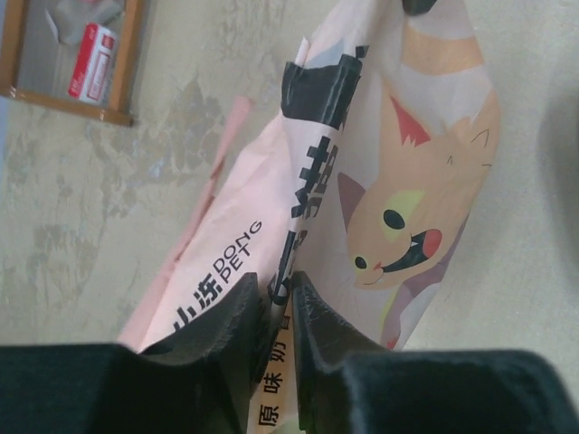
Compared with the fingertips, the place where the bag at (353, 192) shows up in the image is higher.
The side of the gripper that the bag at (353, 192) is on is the right.
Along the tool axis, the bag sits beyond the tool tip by 2.1 cm.
